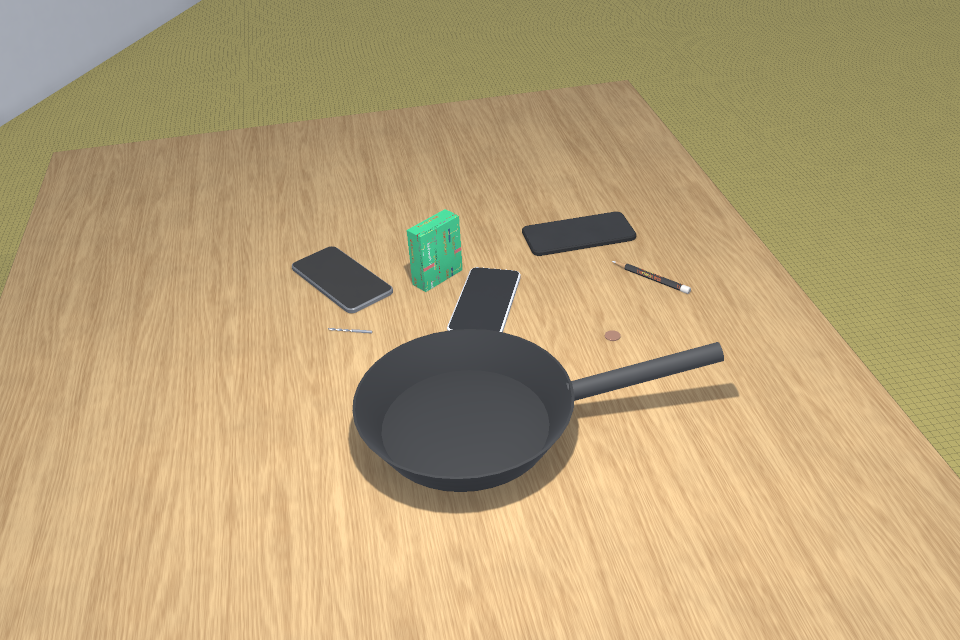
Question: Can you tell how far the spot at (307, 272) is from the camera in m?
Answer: 1.29

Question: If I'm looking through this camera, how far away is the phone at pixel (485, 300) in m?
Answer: 1.21

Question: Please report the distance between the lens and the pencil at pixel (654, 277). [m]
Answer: 1.24

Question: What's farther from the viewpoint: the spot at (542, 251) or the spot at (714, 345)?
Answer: spot at (542, 251)

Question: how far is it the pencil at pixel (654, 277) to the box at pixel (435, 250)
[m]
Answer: 0.29

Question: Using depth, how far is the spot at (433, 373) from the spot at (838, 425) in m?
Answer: 0.46

